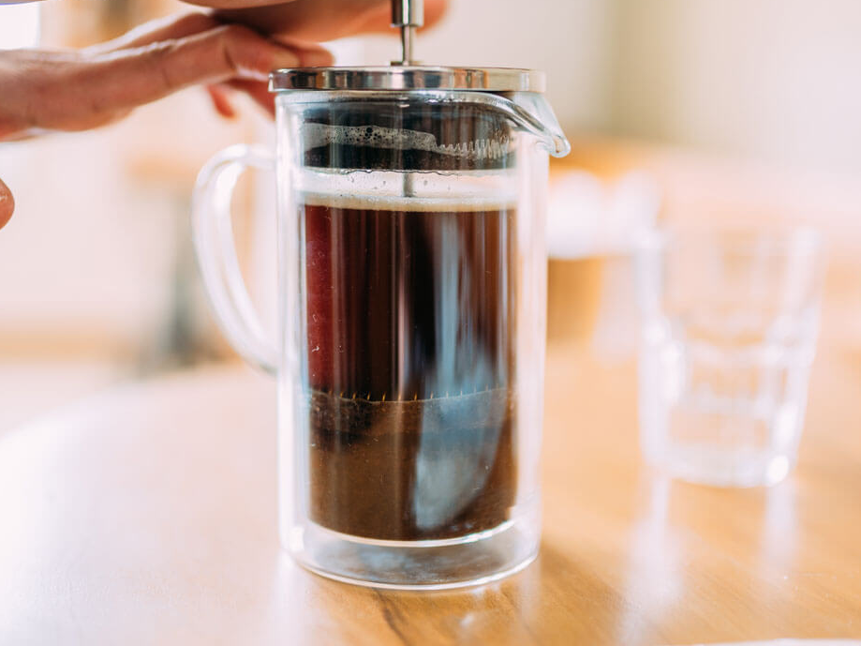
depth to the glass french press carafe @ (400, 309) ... 56.4 cm
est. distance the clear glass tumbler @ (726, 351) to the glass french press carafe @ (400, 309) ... 23.5 cm
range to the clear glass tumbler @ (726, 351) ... 74.4 cm
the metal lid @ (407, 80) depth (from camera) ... 54.6 cm
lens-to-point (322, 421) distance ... 58.4 cm
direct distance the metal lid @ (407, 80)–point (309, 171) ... 5.5 cm
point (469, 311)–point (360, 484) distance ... 7.3 cm
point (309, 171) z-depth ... 57.6 cm
